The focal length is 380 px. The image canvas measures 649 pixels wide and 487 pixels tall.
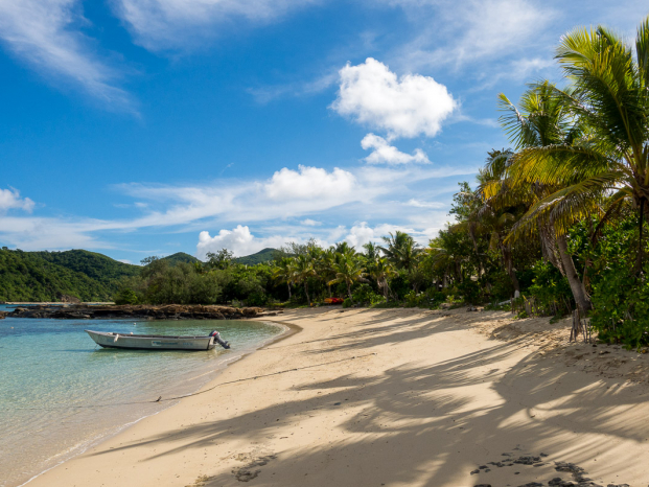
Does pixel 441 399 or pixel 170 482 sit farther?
pixel 441 399

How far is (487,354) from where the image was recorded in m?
8.68

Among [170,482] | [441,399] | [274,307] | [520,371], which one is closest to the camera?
[170,482]

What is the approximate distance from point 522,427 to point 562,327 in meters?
7.05

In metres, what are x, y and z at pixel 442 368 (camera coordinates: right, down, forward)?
(2.49, 2.63, 7.89)

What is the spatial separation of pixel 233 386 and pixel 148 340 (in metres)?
10.9

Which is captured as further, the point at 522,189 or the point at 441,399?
the point at 522,189

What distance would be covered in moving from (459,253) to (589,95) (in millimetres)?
17818

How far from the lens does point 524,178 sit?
8880 mm

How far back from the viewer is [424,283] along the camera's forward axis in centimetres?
3573

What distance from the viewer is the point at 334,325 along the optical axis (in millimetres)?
23491

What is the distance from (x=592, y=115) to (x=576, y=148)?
0.76m

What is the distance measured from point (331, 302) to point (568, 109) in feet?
118

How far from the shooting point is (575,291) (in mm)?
10188

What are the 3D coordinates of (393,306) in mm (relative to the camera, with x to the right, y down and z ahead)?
(5756, 5293, 31350)

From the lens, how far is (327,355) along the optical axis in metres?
12.0

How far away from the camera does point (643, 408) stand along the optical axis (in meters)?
4.21

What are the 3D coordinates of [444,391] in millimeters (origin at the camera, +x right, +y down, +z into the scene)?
(1951, 2404, 6088)

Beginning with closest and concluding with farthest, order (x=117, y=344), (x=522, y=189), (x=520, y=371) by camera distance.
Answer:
(x=520, y=371)
(x=522, y=189)
(x=117, y=344)

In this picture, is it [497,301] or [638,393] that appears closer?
[638,393]

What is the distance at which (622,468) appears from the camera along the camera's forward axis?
9.98ft

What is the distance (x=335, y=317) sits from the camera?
1184 inches

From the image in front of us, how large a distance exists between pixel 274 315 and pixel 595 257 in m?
33.8
